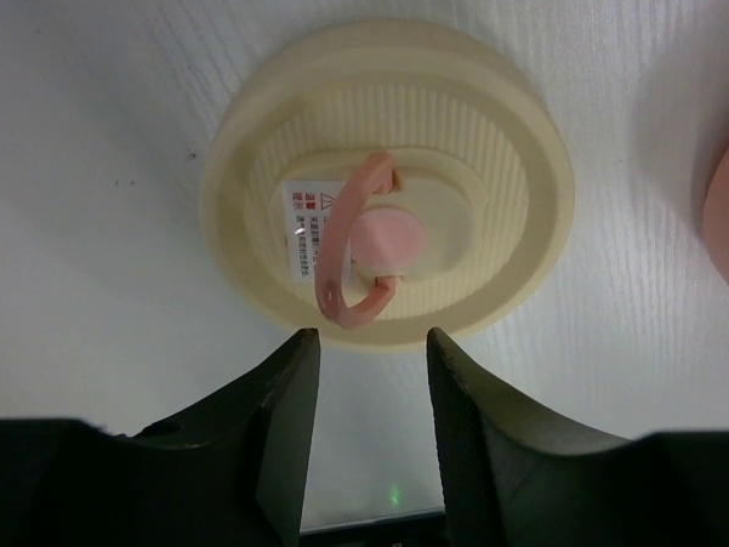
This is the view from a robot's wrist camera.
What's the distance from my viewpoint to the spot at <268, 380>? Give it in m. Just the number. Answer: 0.098
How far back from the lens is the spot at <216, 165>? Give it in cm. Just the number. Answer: 13.8
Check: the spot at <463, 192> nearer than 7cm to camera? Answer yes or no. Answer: no
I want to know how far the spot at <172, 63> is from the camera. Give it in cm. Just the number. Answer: 12.9
